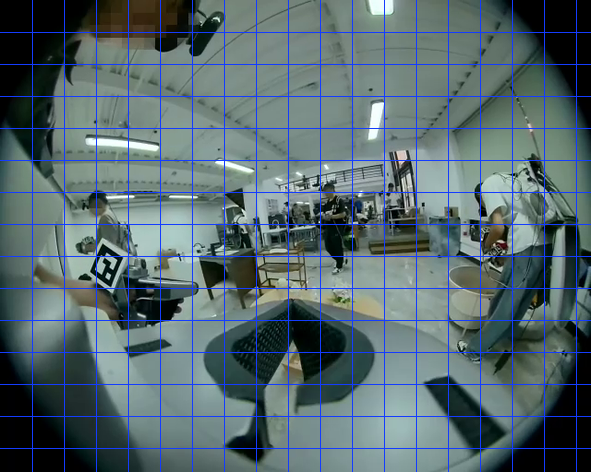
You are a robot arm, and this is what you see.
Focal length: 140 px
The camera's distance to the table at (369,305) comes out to 0.84 m.
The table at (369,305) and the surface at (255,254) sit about 1.53 m from each other.
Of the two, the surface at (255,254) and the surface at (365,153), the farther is the surface at (365,153).
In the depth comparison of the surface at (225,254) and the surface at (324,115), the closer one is the surface at (225,254).
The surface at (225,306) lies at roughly 1.75 m from the camera.
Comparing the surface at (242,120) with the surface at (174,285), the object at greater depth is the surface at (242,120).
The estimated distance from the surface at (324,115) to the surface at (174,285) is 2.91 m.
